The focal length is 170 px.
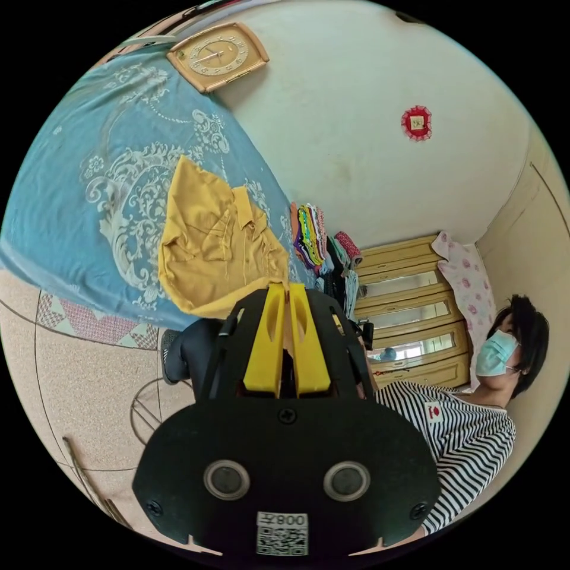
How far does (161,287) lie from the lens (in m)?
0.390

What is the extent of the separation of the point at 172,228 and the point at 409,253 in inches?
122.41

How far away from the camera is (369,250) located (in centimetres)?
267.0

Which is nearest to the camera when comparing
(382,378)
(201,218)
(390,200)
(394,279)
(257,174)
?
(201,218)

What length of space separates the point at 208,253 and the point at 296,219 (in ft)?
4.224

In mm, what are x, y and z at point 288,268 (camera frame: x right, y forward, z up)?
(14, 1334, 172)

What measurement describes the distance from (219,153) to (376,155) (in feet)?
4.663

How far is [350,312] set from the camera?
1749 mm

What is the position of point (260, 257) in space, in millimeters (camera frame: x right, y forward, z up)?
(-151, 945, 189)

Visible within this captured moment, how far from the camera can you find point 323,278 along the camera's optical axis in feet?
7.008

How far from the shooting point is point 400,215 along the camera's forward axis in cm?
192.0

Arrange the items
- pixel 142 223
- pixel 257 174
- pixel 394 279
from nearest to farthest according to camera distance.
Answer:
1. pixel 142 223
2. pixel 257 174
3. pixel 394 279

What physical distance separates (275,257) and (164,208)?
78.5 centimetres

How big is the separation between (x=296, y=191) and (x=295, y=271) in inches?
35.48

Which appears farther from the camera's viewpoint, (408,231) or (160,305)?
(408,231)

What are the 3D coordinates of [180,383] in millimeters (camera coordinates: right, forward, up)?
(-814, 998, -717)

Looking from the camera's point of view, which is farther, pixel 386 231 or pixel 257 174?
pixel 386 231

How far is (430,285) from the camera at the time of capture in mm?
2086

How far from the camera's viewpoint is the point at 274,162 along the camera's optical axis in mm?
1273

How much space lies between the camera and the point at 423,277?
218.2 centimetres

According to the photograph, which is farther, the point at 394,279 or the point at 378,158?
the point at 394,279

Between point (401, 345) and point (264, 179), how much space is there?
9.052 ft

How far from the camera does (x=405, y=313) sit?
7.201 feet
